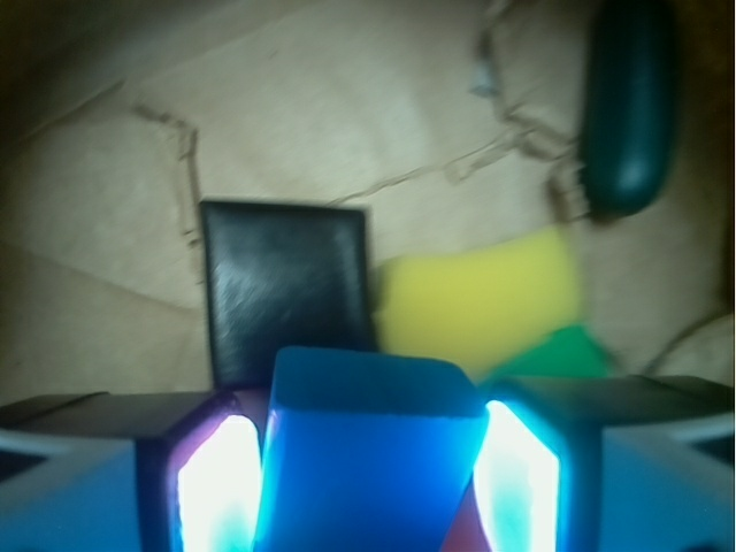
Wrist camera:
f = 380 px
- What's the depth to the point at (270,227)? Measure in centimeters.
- 9.2 centimeters
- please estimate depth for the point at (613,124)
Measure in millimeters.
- 103 millimeters
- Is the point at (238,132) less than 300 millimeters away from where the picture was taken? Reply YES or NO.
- YES
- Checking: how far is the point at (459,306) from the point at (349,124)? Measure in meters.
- 0.063 meters
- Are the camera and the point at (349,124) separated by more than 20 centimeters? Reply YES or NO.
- NO
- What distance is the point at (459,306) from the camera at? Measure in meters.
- 0.110 meters
